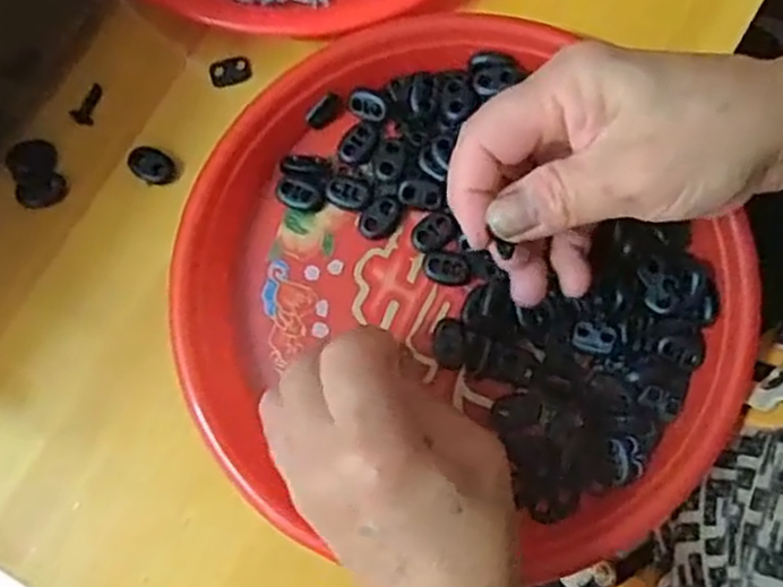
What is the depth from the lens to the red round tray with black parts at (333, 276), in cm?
34.7
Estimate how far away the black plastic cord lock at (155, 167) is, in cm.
36.7
